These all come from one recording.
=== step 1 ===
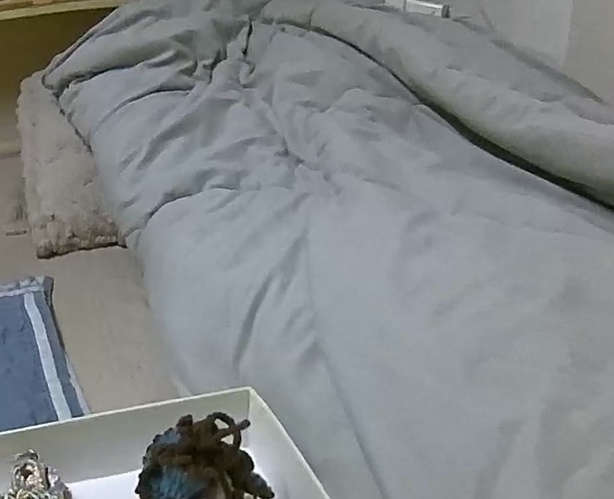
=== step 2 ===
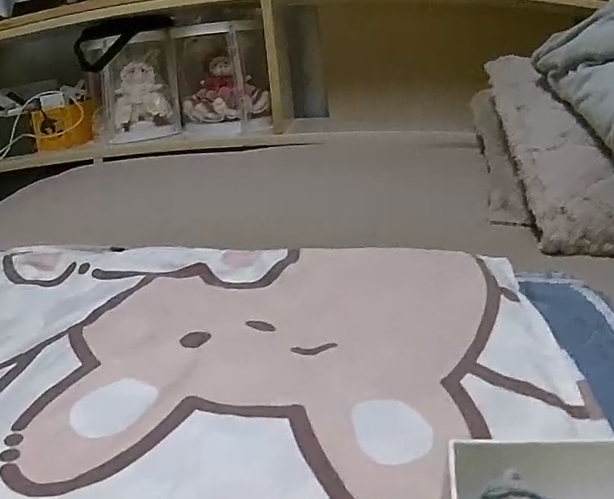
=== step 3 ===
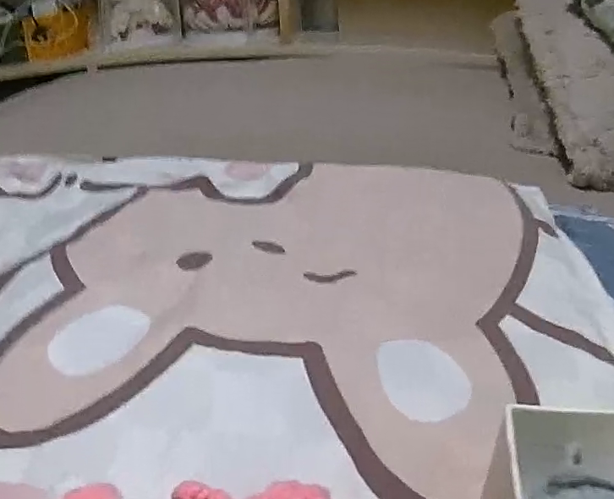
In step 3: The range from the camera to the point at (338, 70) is 93 cm.
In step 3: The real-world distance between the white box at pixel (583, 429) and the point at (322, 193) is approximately 31 cm.
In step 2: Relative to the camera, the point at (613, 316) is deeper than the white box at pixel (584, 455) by 22 cm.
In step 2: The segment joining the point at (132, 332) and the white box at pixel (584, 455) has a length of 33 cm.
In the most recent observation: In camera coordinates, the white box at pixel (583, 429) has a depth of 21 cm.
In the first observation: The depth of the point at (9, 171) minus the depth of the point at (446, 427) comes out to 71 cm.
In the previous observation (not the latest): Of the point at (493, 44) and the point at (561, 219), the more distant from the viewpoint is the point at (493, 44).
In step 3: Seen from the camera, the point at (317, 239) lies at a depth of 43 cm.
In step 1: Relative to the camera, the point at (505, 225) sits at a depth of 47 cm.
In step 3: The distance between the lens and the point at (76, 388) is 28 cm.
